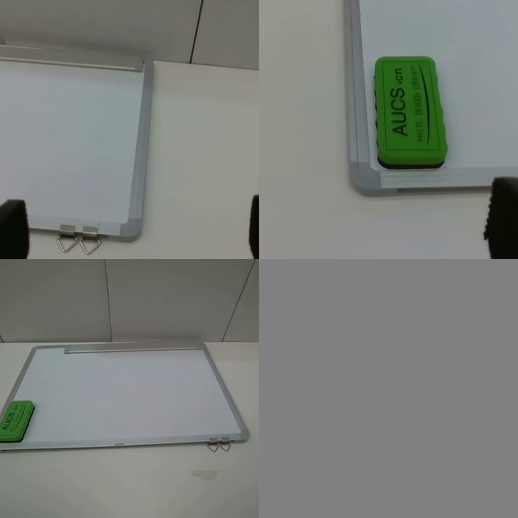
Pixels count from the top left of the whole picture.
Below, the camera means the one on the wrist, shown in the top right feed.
I'd like to know the width of the eraser at pixel column 410, row 112. (Unit: millimeters)
=> 53
Say the depth of the eraser at pixel column 410, row 112. (Unit: millimeters)
=> 365
